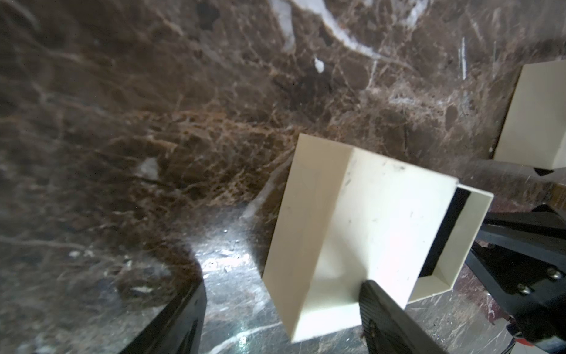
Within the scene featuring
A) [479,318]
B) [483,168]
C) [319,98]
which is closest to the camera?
[319,98]

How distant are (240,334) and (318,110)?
4.92 inches

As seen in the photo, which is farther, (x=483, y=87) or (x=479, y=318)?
(x=479, y=318)

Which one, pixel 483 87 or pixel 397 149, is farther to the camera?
pixel 483 87

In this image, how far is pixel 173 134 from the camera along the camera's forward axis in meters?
0.076

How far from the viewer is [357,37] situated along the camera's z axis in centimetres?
9.9

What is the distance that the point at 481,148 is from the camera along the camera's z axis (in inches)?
7.34

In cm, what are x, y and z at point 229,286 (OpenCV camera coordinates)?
(-2.8, 5.3, 10.5)

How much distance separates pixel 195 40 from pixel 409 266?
0.445ft

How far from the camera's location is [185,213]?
8.6cm

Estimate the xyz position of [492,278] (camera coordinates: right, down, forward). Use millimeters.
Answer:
(167, 76, 166)

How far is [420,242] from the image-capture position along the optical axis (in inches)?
4.12

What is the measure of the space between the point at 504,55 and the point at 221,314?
10.44 inches

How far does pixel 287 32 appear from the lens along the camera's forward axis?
8.4cm

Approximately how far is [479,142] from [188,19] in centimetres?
23.6

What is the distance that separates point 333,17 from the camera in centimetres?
9.1

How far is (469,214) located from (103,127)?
215 mm

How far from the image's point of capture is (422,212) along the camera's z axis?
0.321 ft

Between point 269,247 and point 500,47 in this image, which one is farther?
point 500,47

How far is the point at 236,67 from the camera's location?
3.12 inches

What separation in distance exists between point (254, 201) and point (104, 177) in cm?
5.7

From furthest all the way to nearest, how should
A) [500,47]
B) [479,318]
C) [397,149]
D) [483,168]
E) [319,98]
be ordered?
[479,318], [483,168], [500,47], [397,149], [319,98]

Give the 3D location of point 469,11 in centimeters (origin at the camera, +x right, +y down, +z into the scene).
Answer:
(11.8, -9.8, 13.0)
